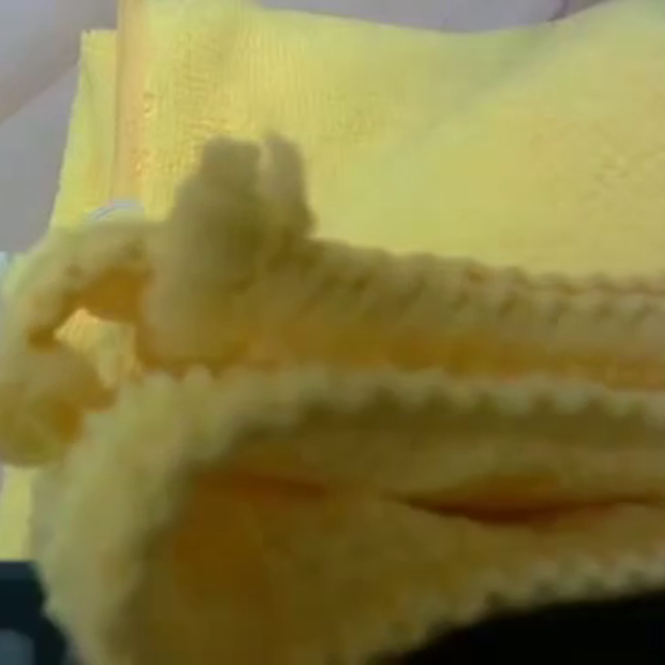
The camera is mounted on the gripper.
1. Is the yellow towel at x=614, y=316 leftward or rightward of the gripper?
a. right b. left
a
